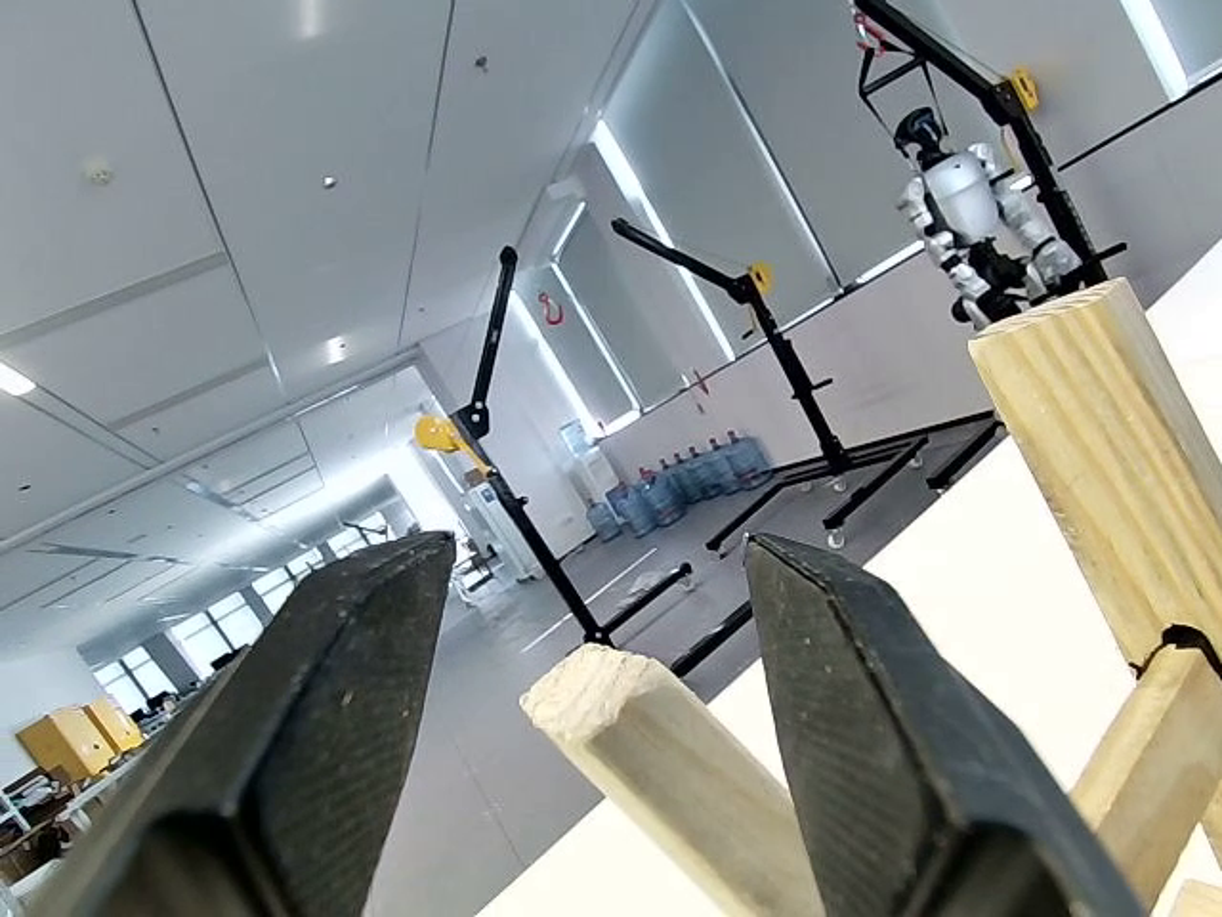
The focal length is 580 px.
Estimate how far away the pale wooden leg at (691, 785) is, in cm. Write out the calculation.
Physical span ≈ 2.1 cm
Endpoints: (648, 829), (736, 742)
Apparent span = √((736 − 648)² + (829 − 742)²) = 124 px
Distance = focal length × physical span ÷ apparent span = 580 × 2.1 ÷ 124 = 9.8 cm
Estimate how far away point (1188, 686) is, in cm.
16.2
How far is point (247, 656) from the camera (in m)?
0.06
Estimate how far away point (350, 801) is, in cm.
6.4
